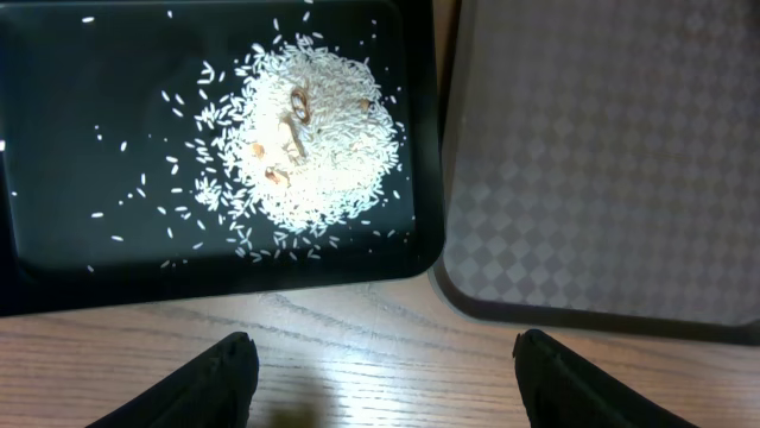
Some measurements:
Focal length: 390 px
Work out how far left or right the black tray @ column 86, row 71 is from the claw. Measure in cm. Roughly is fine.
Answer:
Left: 18 centimetres
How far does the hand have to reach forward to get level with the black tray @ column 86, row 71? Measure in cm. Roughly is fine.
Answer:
18 centimetres
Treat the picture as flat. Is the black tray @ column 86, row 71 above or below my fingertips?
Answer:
Above
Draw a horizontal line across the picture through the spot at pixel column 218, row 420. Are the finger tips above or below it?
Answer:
Above
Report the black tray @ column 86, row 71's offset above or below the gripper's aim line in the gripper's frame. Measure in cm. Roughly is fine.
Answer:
Up: 5 centimetres
